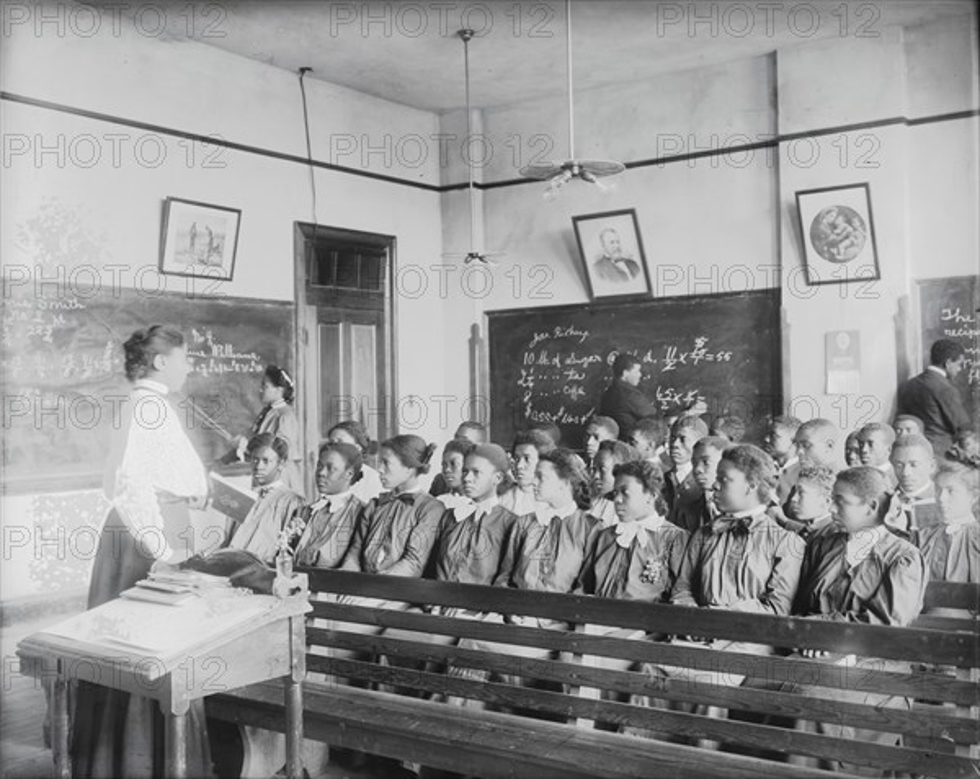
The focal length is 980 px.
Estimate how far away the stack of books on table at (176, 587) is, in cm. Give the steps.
Edge pixels: (134, 584), (228, 592)
Actual size ≈ 24.6 cm
Size in the image = √((228 - 134)² + (592 - 584)²) = 94 px
Depth = focal length · actual size / size in the image = 980 · 24.6 / 94 = 256.5 cm
